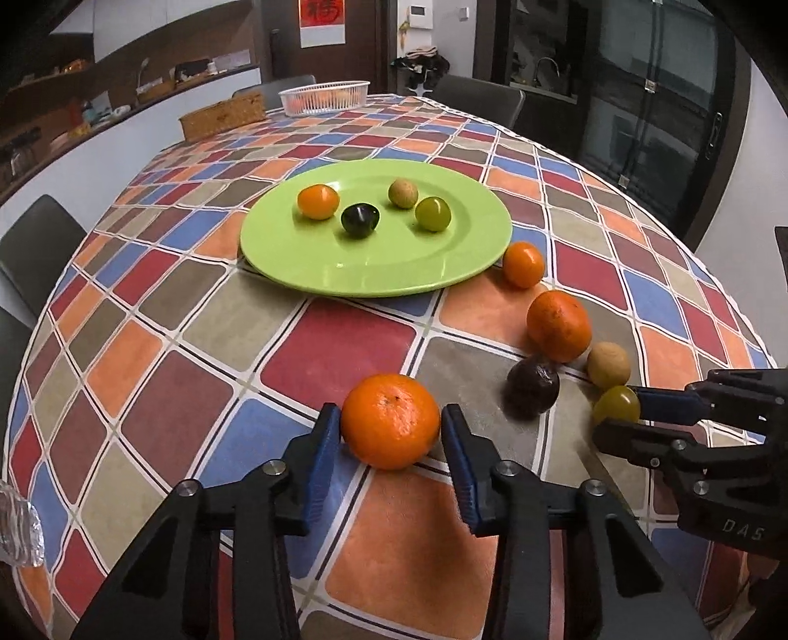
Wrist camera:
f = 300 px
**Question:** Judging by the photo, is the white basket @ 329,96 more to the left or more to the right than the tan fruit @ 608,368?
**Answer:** left

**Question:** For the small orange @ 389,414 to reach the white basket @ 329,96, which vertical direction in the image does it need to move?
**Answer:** up

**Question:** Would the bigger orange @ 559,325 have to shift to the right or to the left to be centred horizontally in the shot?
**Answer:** left

